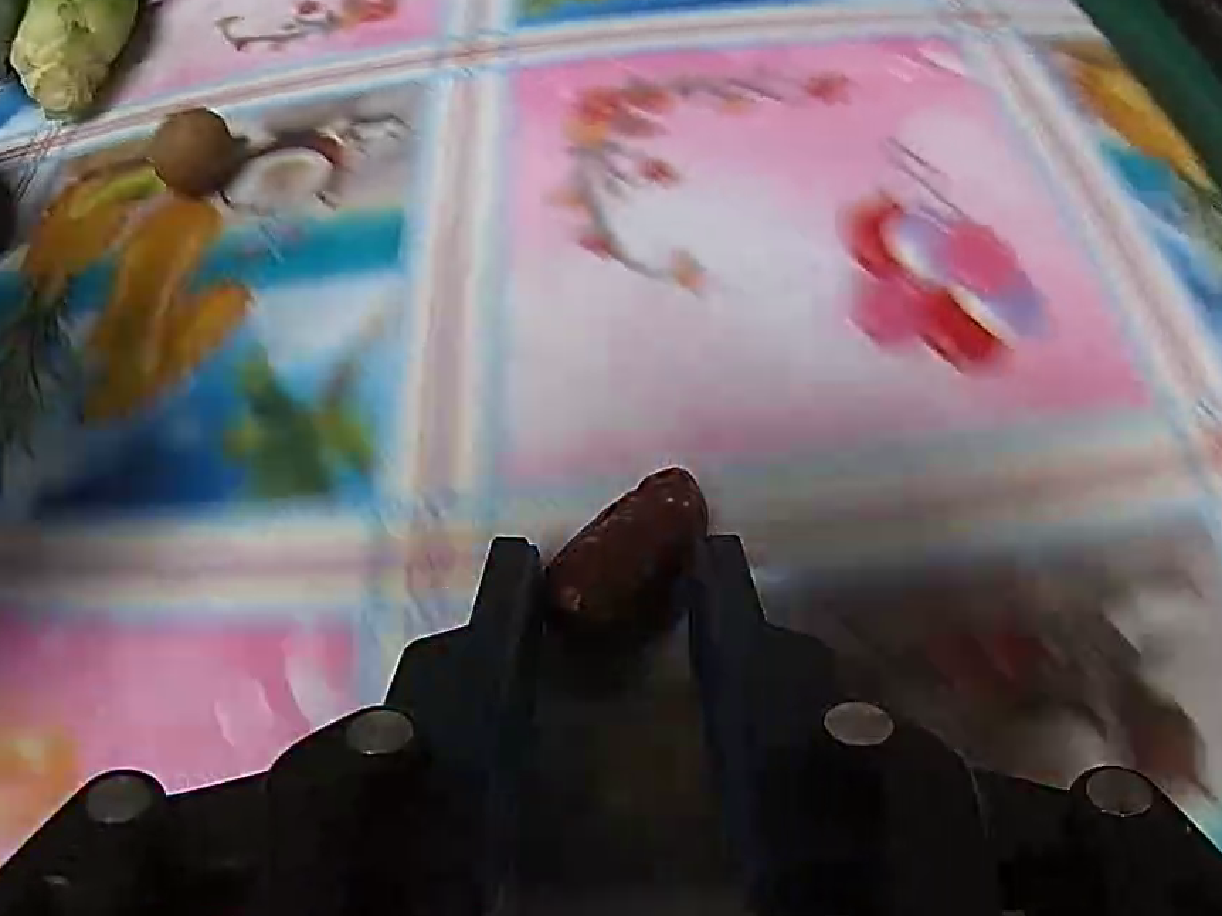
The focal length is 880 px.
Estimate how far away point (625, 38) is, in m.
0.23
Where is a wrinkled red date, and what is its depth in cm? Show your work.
Pixel: (613, 582)
Endpoints: (594, 520), (673, 598)
Size in pixels = sqrt((673 - 594)^2 + (598 - 520)^2) = 111 px
Physical size ≈ 1.6 cm
Distance = focal length * physical size / size in pixels = 880 * 1.6 / 111 = 12.7 cm
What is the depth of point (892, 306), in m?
0.16
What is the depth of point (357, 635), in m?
0.13
